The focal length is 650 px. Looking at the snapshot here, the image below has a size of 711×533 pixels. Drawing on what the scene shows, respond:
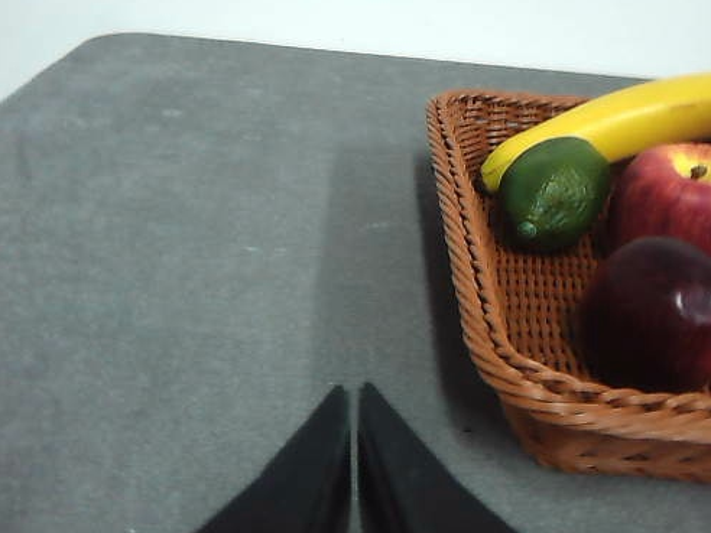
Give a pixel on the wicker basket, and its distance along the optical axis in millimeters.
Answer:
[561,397], 213 millimeters

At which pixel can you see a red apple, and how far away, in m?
[687, 195], 0.317 m

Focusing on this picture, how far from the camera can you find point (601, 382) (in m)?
0.29

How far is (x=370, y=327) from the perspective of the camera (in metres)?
0.32

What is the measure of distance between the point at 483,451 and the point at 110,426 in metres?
0.15

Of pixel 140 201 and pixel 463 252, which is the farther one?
pixel 140 201

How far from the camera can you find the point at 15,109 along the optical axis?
493 mm

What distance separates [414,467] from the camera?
91 mm

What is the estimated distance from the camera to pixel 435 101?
0.42 metres

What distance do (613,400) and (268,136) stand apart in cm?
35.0

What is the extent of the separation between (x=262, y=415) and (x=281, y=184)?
202mm

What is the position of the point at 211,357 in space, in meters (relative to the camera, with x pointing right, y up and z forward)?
(-0.065, -0.041, 0.296)

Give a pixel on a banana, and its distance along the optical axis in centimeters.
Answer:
(648, 116), 39.8 centimeters

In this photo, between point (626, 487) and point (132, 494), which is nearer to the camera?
point (132, 494)

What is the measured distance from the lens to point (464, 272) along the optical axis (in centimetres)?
26.5

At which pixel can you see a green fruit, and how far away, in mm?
(554, 192), 346 mm

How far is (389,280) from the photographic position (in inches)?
14.05

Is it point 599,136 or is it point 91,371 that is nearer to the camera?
point 91,371

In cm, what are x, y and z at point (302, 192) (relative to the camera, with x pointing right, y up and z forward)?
(-3.5, 4.9, 43.0)

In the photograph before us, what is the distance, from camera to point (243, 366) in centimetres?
29.4

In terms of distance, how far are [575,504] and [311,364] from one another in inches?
4.80

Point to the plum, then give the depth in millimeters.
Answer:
(662, 311), 255 millimeters
